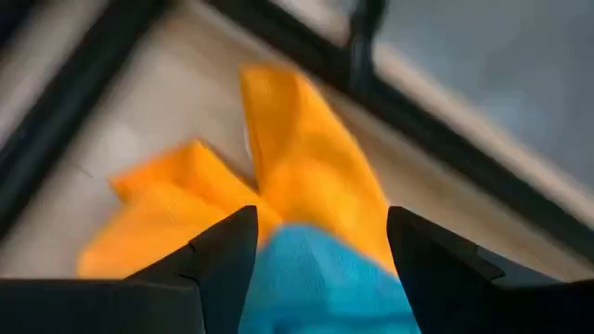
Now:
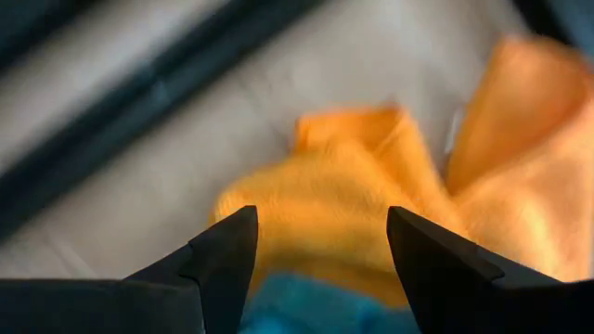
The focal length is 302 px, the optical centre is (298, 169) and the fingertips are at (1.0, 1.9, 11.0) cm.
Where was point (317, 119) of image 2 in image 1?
[136, 170]
